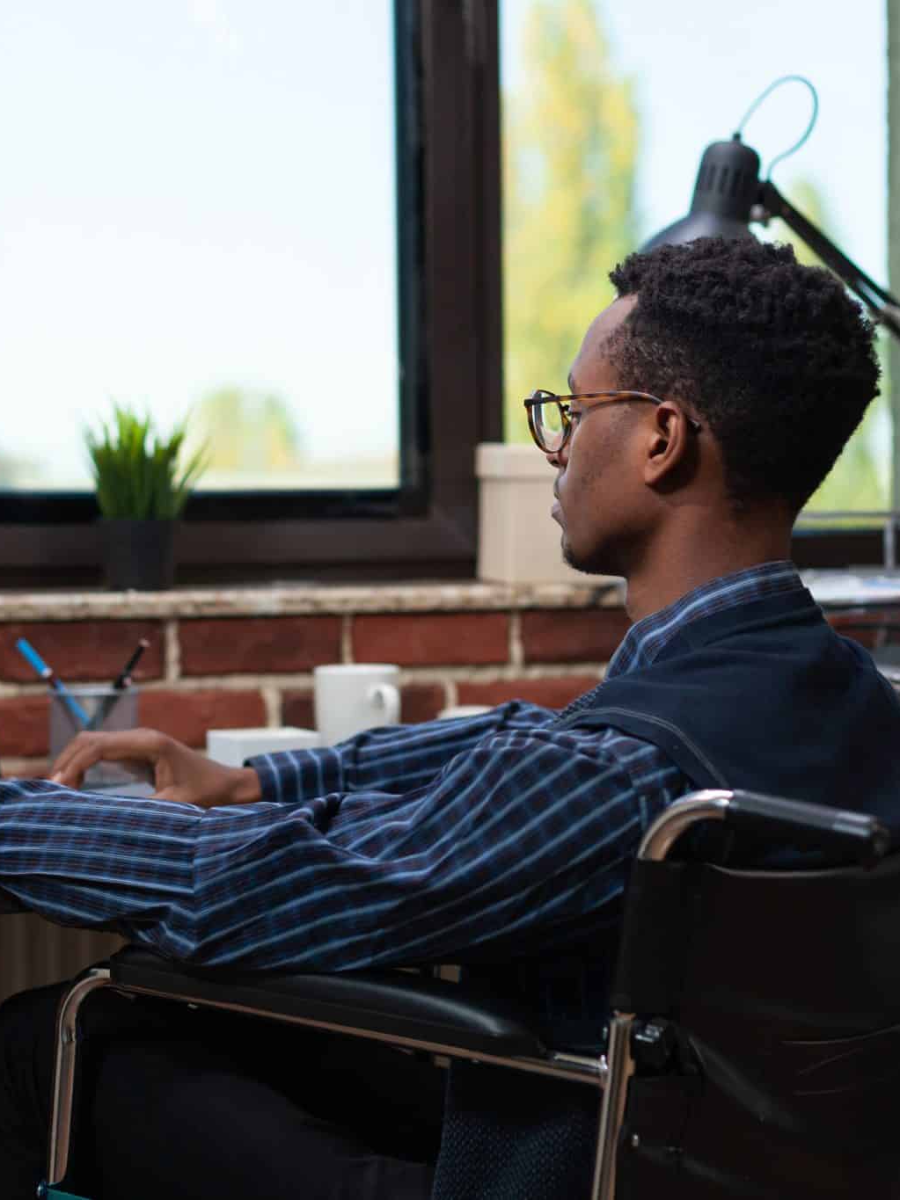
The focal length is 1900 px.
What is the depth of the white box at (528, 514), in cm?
227.1
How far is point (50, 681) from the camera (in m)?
1.939
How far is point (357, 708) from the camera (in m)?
2.027
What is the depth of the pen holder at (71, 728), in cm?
187.2
